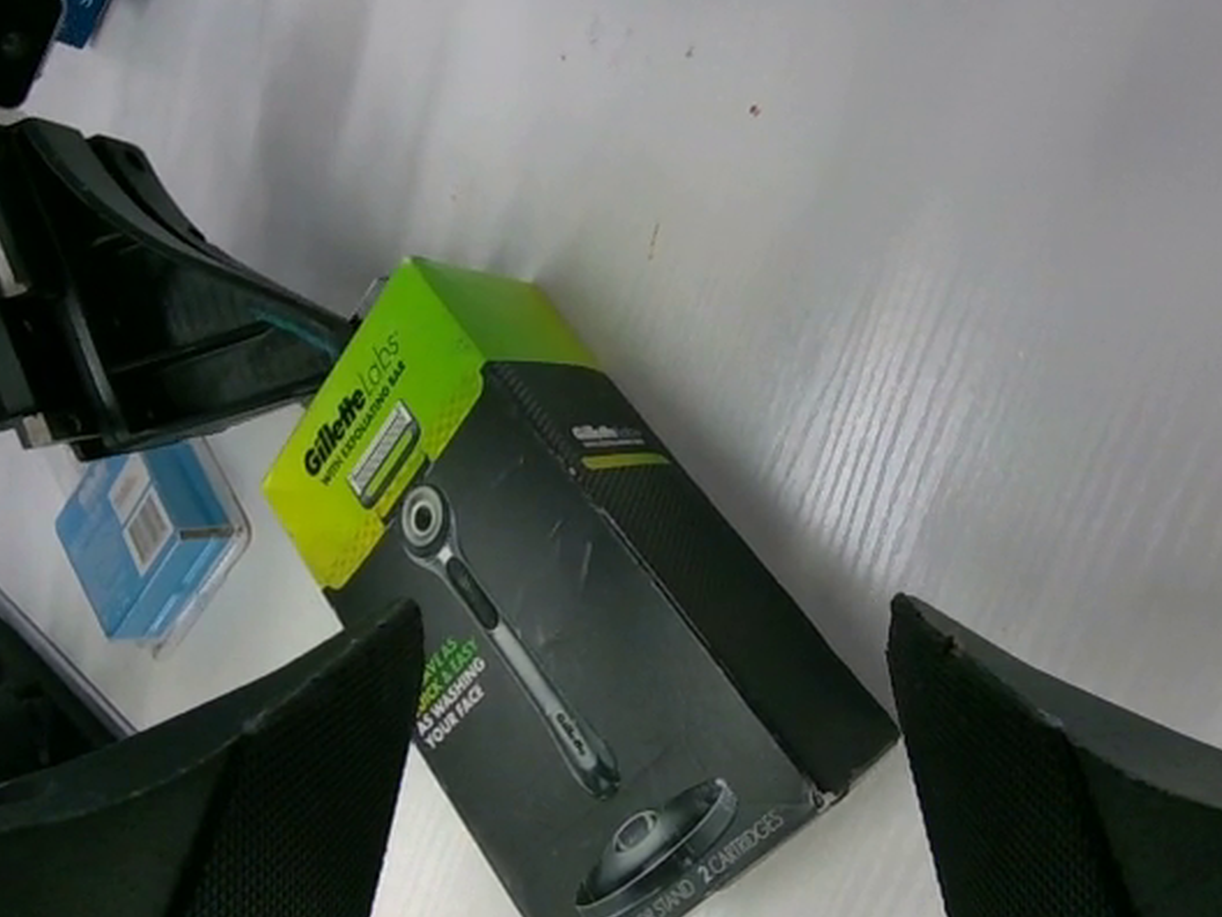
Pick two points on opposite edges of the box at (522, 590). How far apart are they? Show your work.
Actual span ≈ 17.7 cm
Edges: (340, 359), (743, 870)
Span in the image = √((743 − 340)² + (870 − 359)²) = 651 px
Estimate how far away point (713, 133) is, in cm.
25.7
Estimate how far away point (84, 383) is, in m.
0.26
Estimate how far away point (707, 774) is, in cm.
20.7
